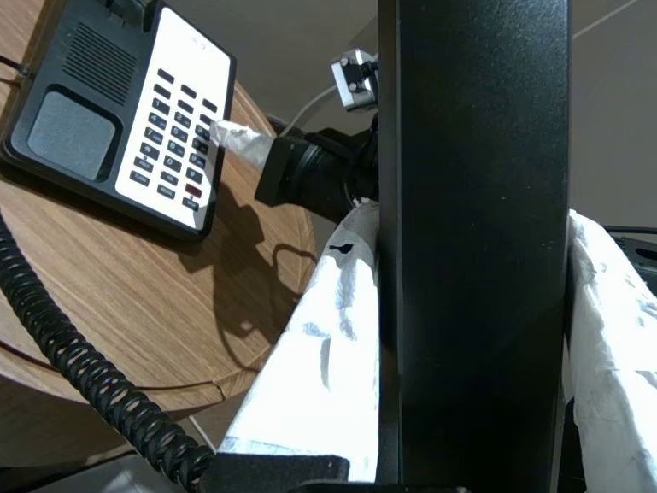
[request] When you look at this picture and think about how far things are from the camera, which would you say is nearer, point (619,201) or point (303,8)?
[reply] point (303,8)
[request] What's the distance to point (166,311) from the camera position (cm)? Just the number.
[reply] 46.3
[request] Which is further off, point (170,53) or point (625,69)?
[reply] point (625,69)
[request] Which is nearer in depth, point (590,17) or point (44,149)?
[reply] point (44,149)
